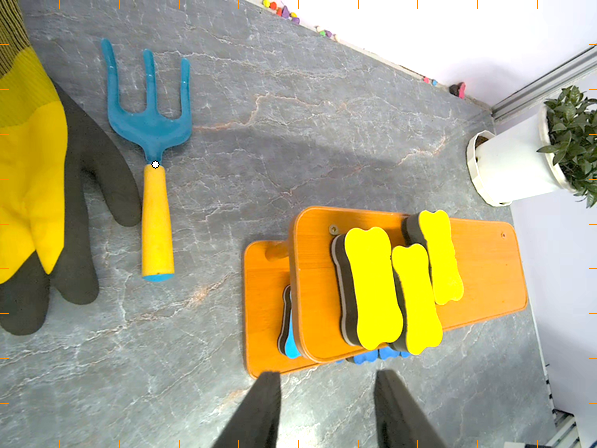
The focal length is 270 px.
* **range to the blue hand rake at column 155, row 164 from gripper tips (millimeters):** 249
